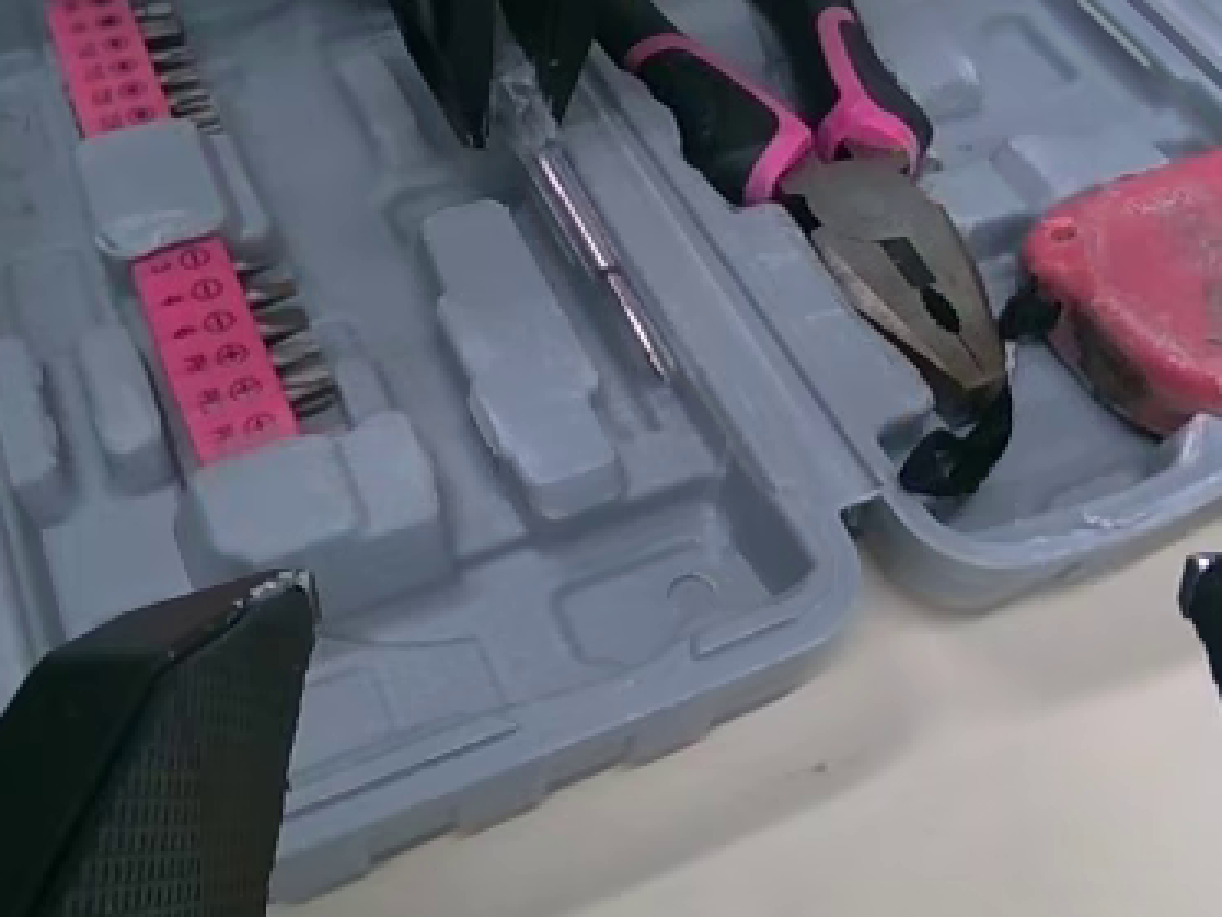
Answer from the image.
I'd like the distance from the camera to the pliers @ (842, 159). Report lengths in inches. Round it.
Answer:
10
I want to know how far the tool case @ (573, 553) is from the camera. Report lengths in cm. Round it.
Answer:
19
